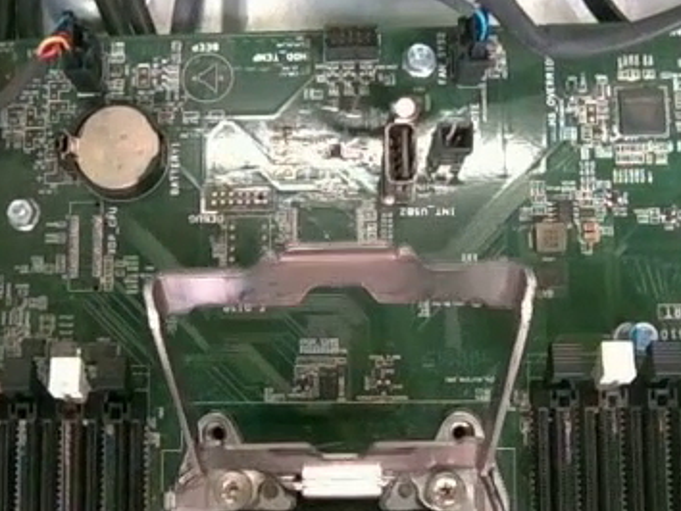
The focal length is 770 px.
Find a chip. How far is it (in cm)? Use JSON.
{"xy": [639, 102], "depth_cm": 17.7}
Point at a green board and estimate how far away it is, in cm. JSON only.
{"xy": [593, 179], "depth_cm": 17.6}
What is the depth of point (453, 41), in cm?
18.0
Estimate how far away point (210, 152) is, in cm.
18.1
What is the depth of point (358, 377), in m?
0.175
